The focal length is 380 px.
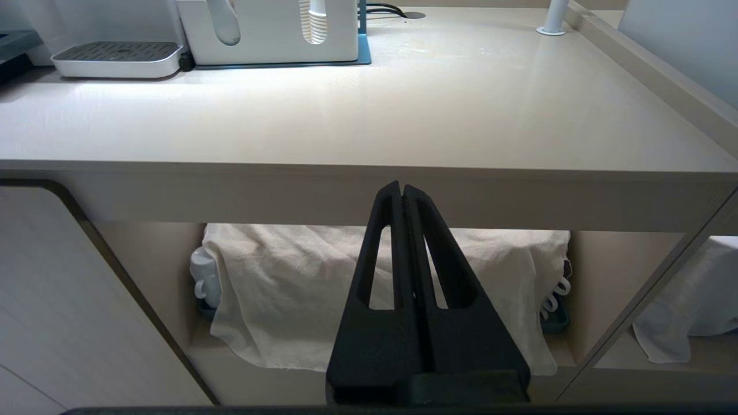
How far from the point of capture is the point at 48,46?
0.62 metres

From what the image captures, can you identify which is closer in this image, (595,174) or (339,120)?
(595,174)

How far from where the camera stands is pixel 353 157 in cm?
43.4

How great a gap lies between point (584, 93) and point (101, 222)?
72.8 cm

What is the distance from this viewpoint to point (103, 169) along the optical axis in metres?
0.44

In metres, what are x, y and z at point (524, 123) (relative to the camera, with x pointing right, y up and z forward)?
(0.205, 0.116, 0.493)

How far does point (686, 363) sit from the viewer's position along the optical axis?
2.519 feet

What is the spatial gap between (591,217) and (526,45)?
1.361ft

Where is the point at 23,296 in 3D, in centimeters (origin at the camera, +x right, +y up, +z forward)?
(-58.9, -14.5, 64.2)

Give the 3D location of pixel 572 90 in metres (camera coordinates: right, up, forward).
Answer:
(0.310, 0.185, 0.568)

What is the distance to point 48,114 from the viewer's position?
519mm

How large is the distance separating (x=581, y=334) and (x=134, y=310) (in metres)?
0.84

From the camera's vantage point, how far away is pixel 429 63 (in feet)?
2.12

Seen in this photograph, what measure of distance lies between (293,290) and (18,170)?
1.531ft

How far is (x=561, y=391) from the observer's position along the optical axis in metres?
0.83

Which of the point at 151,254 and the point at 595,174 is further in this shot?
the point at 151,254

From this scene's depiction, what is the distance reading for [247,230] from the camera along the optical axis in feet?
2.55

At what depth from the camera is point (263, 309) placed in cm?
78.3

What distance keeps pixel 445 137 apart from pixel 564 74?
30.0cm

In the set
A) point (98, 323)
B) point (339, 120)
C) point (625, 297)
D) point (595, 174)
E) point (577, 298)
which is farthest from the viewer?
point (577, 298)

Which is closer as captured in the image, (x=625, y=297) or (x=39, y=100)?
(x=39, y=100)

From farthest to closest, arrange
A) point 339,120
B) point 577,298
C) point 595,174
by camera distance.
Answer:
point 577,298 → point 339,120 → point 595,174

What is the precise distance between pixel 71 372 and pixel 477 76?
3.482 ft
